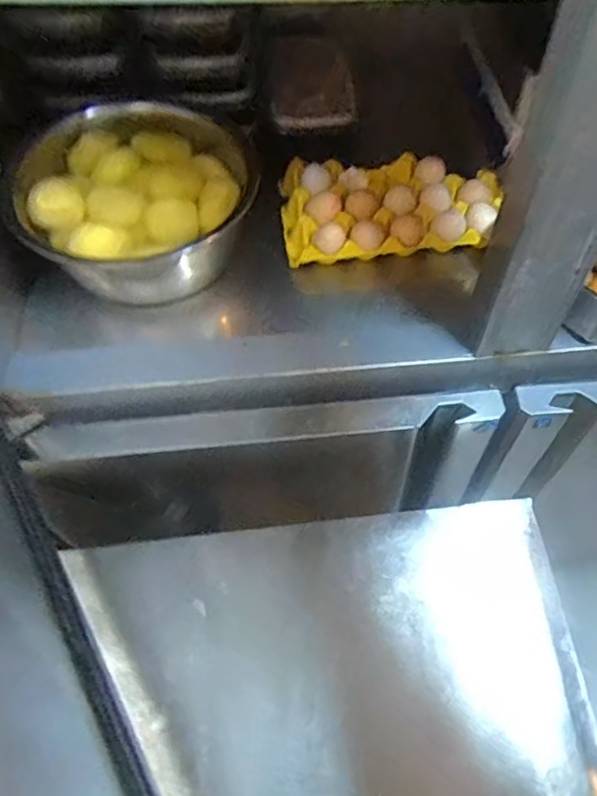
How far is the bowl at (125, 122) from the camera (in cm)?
70.9
